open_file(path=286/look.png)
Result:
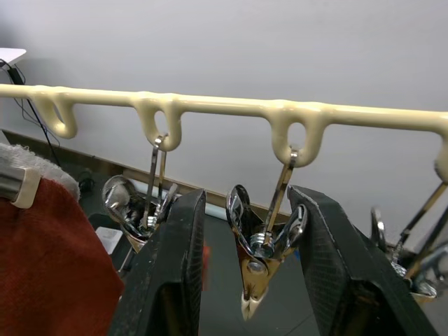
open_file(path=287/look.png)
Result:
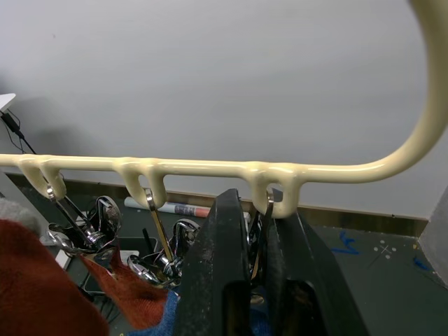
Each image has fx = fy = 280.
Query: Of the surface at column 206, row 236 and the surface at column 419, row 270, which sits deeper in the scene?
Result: the surface at column 419, row 270
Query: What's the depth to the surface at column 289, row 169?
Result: around 0.072 metres
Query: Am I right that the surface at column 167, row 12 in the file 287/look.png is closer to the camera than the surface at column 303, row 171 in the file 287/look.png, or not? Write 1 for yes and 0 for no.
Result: 0
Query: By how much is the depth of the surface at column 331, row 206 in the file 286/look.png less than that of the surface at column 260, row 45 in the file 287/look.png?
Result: 0.639 metres
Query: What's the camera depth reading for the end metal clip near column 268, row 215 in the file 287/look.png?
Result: around 0.076 metres
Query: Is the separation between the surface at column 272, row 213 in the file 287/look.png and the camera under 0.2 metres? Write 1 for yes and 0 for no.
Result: 1
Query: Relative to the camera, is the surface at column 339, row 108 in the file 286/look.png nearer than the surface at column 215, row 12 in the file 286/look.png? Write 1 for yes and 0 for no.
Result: 1
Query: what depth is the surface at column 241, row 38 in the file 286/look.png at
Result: around 0.732 metres
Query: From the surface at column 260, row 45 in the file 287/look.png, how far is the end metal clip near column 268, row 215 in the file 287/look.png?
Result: around 0.730 metres
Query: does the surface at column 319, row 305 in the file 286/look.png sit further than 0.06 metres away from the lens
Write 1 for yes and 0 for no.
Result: 1
